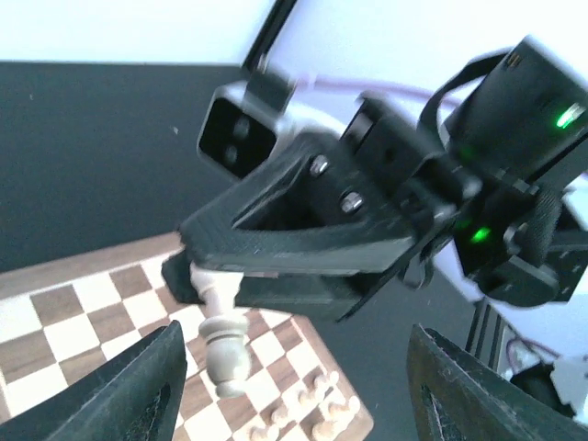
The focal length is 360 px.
Need depth of the point at 447,188 from the camera.
=> 137 mm.
I need to know: is the point at 489,347 nearer the camera than the point at 265,118 is? True or false?
=> False.
Say which is nearer to the lens: the point at 92,318 or the point at 315,29.
=> The point at 92,318.
Farther one, the point at 486,98 or the point at 301,161?
=> The point at 486,98.
How far is the point at 301,161 away from the point at 489,347?
=> 649 mm.
Can you estimate how far the point at 486,98 is from the point at 447,188?
=> 77 mm.
